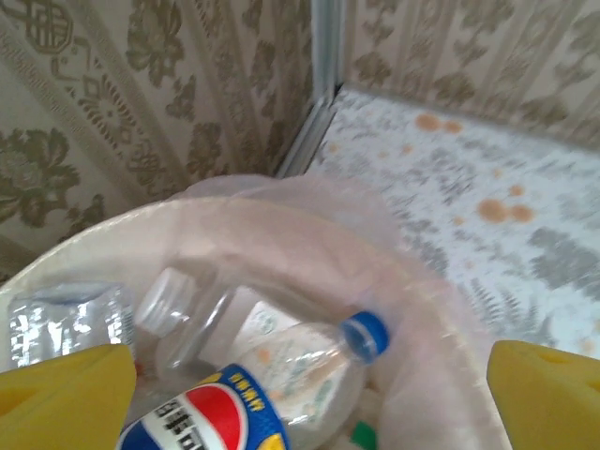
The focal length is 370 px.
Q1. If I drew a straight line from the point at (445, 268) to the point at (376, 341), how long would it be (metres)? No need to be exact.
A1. Around 0.30 m.

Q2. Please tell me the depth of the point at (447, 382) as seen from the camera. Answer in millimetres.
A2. Around 172 mm.

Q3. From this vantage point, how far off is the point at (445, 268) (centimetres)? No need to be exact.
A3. Around 49 cm.

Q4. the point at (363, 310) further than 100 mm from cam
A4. Yes.

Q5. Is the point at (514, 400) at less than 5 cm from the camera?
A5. No.

